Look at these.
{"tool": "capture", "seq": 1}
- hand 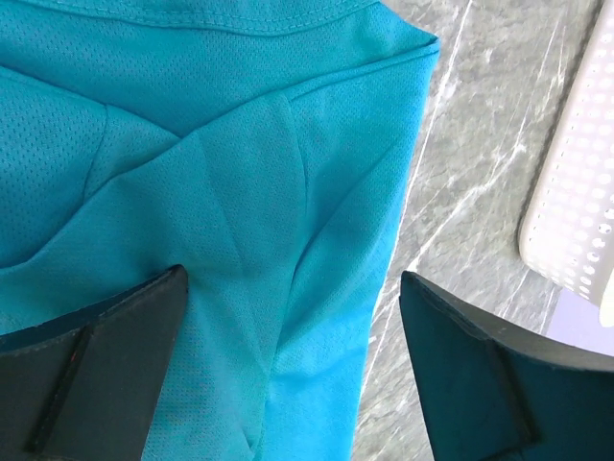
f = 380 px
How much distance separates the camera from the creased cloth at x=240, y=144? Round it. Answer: 14 cm.
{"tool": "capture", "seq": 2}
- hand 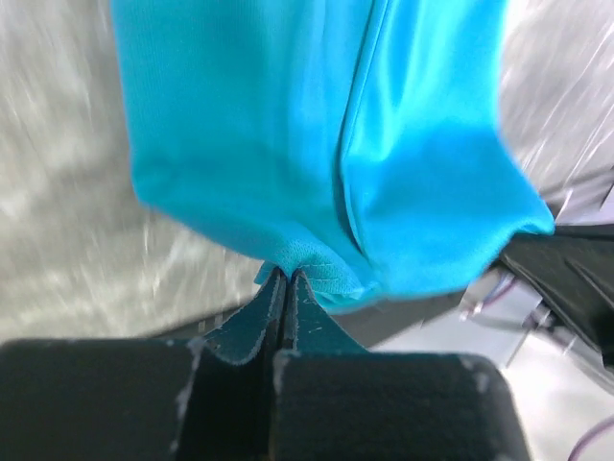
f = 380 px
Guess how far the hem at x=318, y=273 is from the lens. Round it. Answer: 15 cm.
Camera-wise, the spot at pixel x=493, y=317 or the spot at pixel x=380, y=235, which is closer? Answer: The spot at pixel x=380, y=235.
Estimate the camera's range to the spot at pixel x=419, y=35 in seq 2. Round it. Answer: 21 cm.
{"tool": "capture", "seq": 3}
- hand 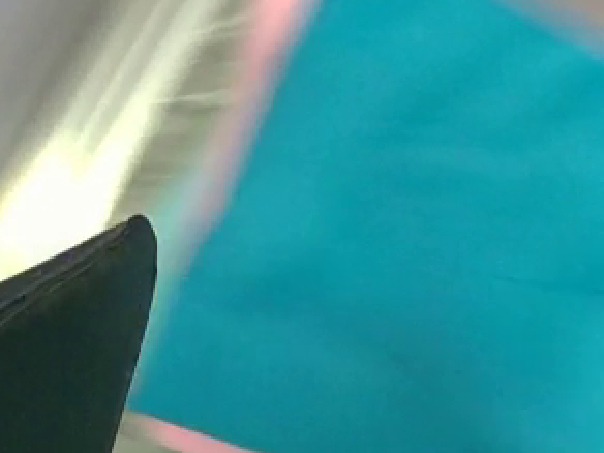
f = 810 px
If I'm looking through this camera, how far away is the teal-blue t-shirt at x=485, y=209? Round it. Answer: 33 cm.
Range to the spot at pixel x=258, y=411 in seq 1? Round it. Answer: 19 cm.
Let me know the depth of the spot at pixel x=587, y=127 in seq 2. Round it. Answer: 41 cm.
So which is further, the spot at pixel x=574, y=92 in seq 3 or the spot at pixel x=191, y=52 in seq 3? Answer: The spot at pixel x=191, y=52 in seq 3.
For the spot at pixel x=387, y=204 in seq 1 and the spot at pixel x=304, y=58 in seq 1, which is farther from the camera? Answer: The spot at pixel x=387, y=204 in seq 1.
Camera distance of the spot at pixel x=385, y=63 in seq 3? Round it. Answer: 33 cm.
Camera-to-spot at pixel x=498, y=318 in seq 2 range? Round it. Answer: 59 cm.
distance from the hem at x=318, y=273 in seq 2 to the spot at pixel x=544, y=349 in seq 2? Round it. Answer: 85 cm.
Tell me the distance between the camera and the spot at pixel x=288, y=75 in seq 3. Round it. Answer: 31 cm.
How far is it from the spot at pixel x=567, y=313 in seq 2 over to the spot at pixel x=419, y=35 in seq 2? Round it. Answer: 17 cm.
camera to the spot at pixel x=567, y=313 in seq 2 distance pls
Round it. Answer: 20 cm.
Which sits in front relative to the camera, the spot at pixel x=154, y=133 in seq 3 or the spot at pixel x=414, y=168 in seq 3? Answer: The spot at pixel x=414, y=168 in seq 3.
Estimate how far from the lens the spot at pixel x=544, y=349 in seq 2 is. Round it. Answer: 80 cm.
